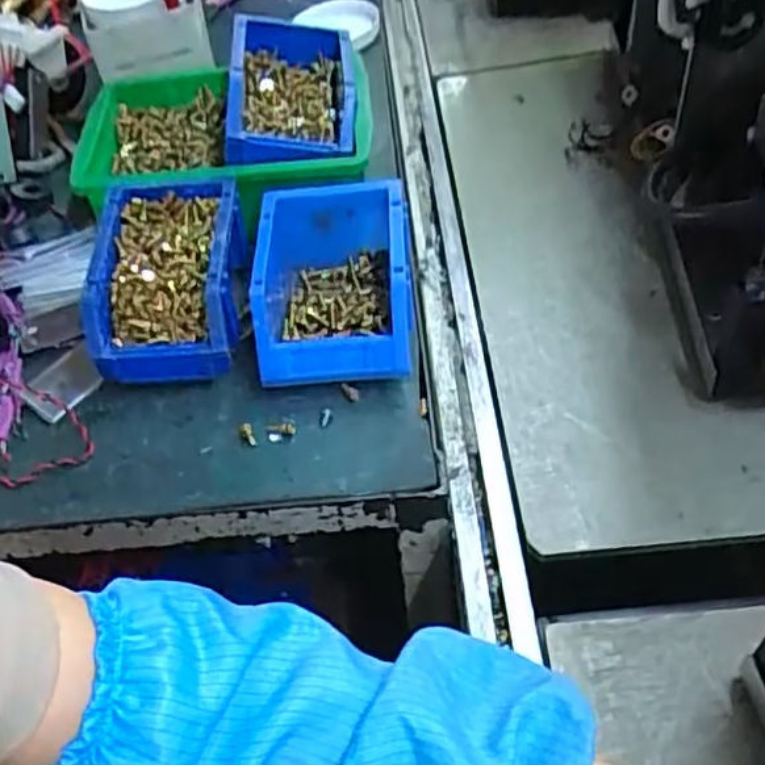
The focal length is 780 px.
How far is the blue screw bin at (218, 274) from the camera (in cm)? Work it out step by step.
Edge pixels: (163, 181), (163, 383)
Physical span ~ 15.9 cm
Span in pixels = 383 - 181 = 202 px
Depth = focal length * physical span / span in pixels = 780 * 15.9 / 202 = 61.4 cm
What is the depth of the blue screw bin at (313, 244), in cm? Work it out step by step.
Edge pixels: (332, 185), (332, 383)
Physical span ~ 15.0 cm
Span in pixels = 383 - 185 = 198 px
Depth = focal length * physical span / span in pixels = 780 * 15.0 / 198 = 59.1 cm
